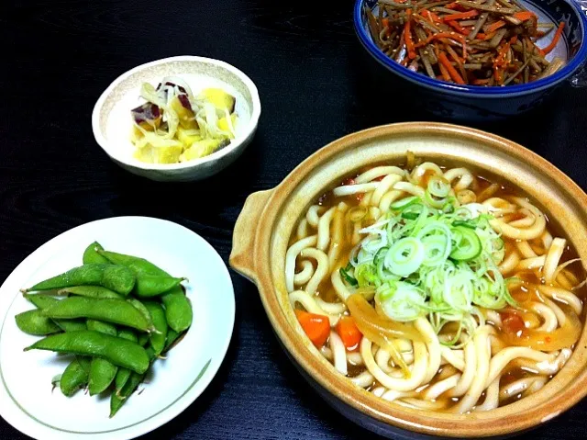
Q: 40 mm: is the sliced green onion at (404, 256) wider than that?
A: no
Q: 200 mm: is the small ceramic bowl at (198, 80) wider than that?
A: no
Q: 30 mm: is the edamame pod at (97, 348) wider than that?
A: no
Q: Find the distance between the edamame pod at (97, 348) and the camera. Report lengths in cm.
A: 42.2 cm, roughly.
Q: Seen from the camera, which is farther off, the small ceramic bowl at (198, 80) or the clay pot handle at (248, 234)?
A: The small ceramic bowl is further.
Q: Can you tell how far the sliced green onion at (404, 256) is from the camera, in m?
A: 0.431 m or so.
